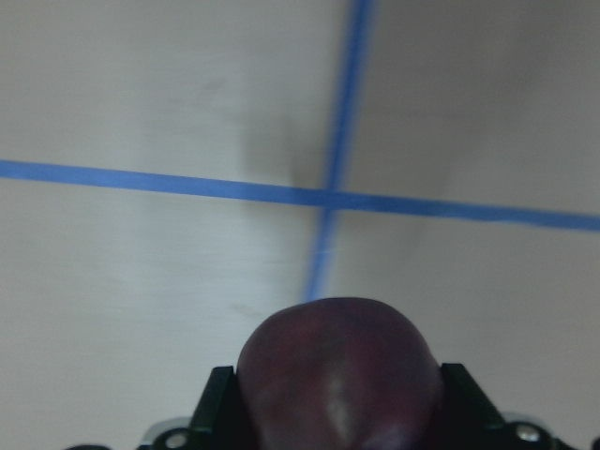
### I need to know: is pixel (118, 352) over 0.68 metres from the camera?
No.

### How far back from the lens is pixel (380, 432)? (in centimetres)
About 10.8 centimetres.

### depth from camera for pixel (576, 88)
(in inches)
Its depth is about 8.8 inches.

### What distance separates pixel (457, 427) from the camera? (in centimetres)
That's 10.7 centimetres.

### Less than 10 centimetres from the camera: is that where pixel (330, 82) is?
No.

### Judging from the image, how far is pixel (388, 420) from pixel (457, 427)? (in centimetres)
Just about 1.7 centimetres.

